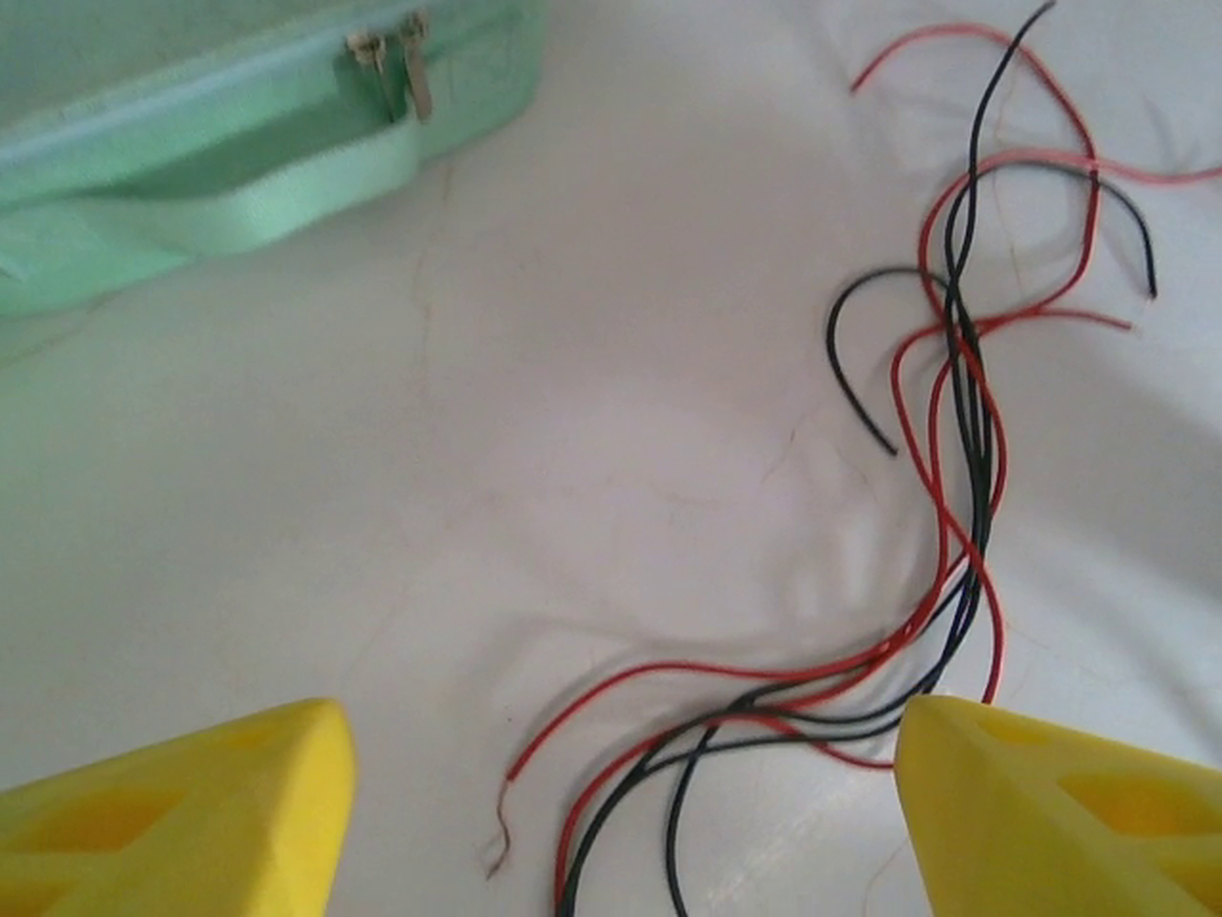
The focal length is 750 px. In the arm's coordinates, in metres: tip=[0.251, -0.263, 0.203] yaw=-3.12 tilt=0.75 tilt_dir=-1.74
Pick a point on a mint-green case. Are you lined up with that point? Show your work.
Mint-green case: at (176, 132)
Where the gripper would land, going straight down: (534, 697)
Offset right in the picture ≈ -0.114 m
Offset up in the picture ≈ 0.164 m
Picture right, in the arm's axes = (cos(yaw), sin(yaw)) = (cos(-3.12), sin(-3.12)) = (-1.000, -0.022)
Picture up, in the arm's axes = (-sin(yaw), cos(yaw)) = (0.022, -1.000)
Move = offset right · picture right + offset up · picture up = -0.114 · (-1.000, -0.022) + 0.164 · (0.022, -1.000) = (0.118, -0.161) m
New position = tip + move = (0.251, -0.263) + (0.118, -0.161) = (0.369, -0.424) m
Length of the move = √(0.118² + (-0.161)²) = 0.200 m
Lined up (within 0.02 m)? 0.200 ≥ 0.02, so no
